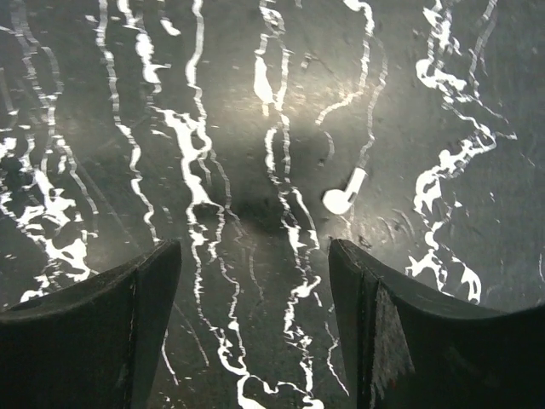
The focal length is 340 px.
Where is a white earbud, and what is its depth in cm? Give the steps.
Pixel: (343, 194)
Opposite edges: (327, 208), (363, 179)
Span in the image = √((363 − 327)² + (208 − 179)²) = 46 px
Real span ≈ 3.0 cm
Distance from the camera = focal length × real span / span in the image = 340 × 3.0 / 46 = 22.2 cm
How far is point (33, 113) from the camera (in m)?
0.213
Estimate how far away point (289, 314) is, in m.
0.238
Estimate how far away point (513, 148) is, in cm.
21.0
